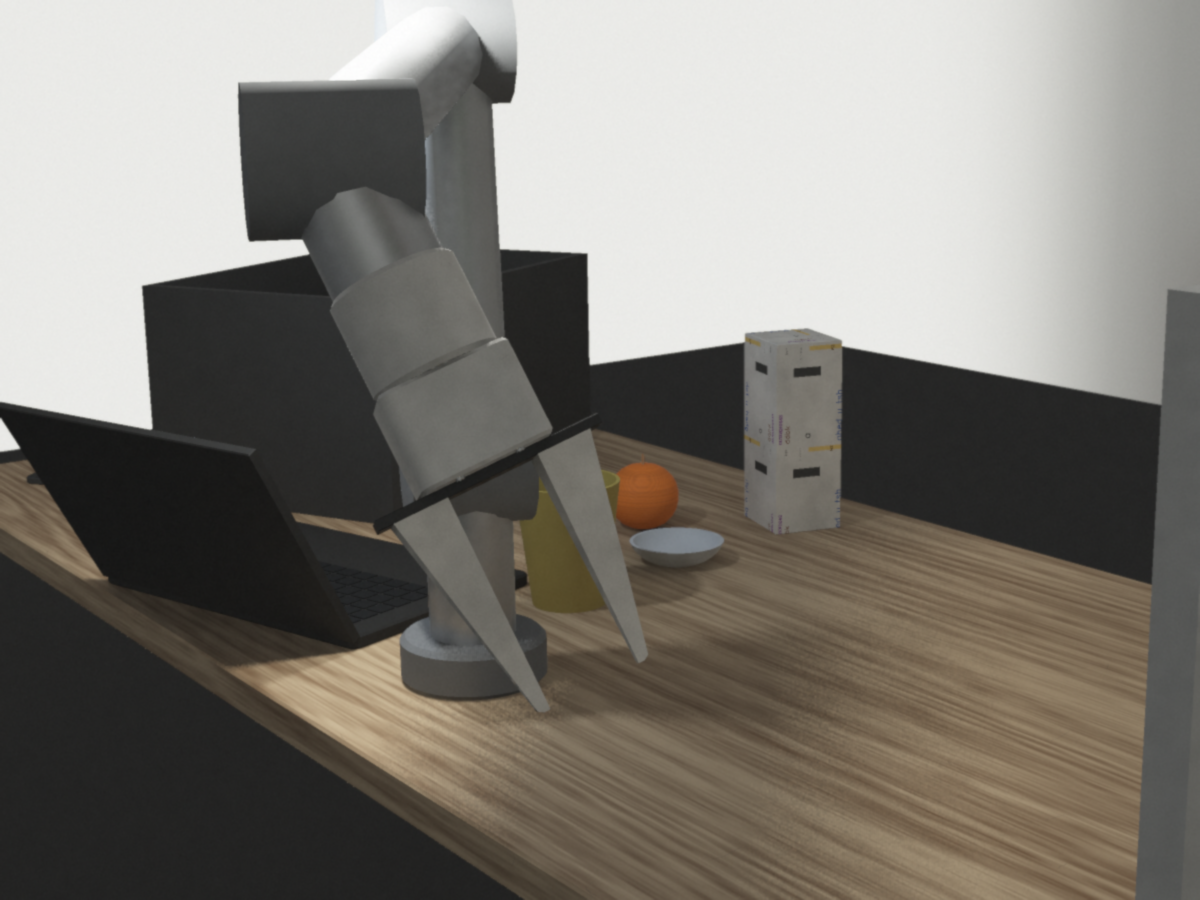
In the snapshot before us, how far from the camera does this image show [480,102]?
1.282 m

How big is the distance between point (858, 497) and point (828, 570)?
12.531 feet

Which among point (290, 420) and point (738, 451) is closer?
point (290, 420)

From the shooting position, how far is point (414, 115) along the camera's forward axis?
932 mm

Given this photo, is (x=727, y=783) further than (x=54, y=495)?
No

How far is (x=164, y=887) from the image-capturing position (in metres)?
3.005

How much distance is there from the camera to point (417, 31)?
115.9cm

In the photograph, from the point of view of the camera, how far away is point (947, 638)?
4.684 ft

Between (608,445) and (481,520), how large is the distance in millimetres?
806

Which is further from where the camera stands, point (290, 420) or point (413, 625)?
point (290, 420)

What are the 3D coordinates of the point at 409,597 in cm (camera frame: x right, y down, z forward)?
(-15.7, 12.2, 151.1)

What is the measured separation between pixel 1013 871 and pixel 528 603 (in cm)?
58.8

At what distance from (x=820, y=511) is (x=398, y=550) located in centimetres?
40.1

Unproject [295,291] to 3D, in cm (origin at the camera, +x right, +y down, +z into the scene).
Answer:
(-34.5, -18.0, 207.5)

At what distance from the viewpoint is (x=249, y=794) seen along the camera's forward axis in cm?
336.5

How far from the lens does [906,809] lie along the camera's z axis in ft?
3.674

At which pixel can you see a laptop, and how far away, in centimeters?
[216, 531], 142.1 centimeters

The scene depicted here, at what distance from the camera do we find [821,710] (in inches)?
50.52
